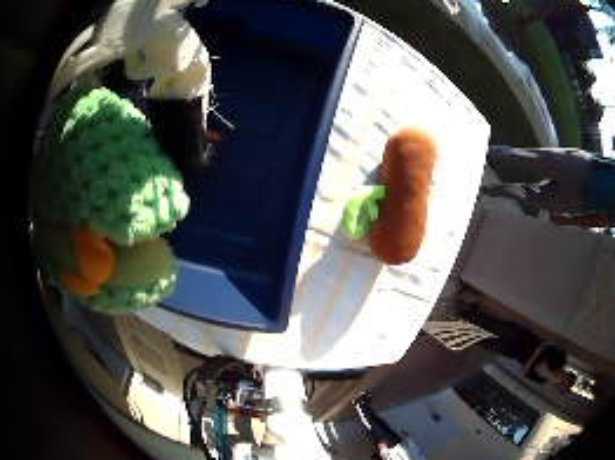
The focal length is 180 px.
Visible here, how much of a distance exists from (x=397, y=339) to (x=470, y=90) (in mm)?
2118

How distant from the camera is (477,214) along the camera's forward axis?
47.33 inches

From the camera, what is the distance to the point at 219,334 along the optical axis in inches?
12.13

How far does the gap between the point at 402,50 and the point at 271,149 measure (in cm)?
31.8

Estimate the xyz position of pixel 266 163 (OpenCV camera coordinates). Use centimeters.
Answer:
(-5.9, -8.9, 23.4)

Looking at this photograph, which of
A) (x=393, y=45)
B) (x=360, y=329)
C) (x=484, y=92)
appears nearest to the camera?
(x=393, y=45)

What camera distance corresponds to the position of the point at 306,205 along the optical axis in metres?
0.16

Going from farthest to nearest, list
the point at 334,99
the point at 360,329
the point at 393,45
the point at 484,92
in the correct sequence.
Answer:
the point at 484,92
the point at 360,329
the point at 393,45
the point at 334,99

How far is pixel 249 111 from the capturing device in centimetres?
21.0

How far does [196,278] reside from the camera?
23.8 centimetres

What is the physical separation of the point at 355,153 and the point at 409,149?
0.284ft

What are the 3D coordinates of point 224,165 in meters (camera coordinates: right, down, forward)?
(-0.118, -0.083, 0.228)

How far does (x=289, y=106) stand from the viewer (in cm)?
21.4

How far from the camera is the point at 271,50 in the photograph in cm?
18.2

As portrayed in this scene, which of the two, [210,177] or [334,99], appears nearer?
[334,99]

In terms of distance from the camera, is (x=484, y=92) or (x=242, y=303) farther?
(x=484, y=92)

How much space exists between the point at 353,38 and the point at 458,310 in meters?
2.44

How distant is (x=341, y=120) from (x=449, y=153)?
242 mm

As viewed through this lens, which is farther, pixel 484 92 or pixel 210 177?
pixel 484 92

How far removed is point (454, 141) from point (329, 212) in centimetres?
30.7

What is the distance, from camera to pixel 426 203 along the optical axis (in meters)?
0.20

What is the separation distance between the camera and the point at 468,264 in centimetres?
132.2

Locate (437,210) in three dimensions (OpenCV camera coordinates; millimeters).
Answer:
(258, -31, 291)
